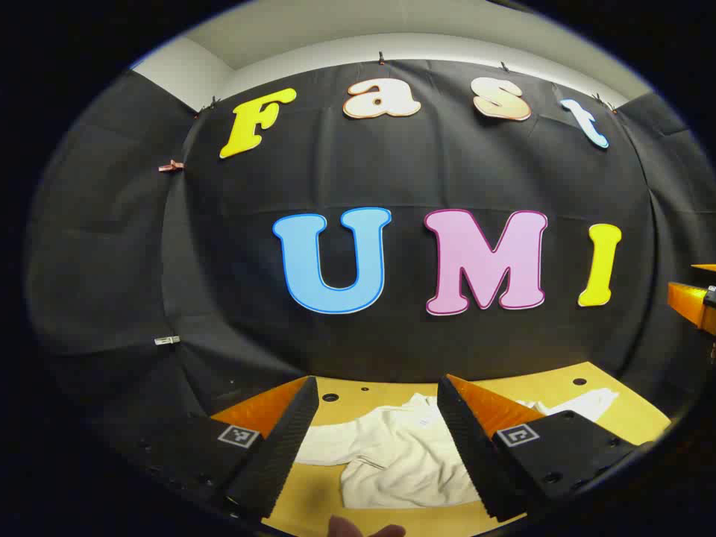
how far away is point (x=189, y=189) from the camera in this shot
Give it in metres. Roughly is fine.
Around 0.72 metres.
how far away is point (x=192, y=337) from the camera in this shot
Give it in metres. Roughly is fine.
Around 0.70 metres.
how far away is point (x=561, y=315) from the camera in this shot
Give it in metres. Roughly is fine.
Around 0.53 metres.
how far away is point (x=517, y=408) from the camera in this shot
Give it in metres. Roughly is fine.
Around 0.08 metres.
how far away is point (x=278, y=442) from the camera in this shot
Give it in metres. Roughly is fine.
Around 0.07 metres.
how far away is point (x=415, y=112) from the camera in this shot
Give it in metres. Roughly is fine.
Around 0.59 metres.
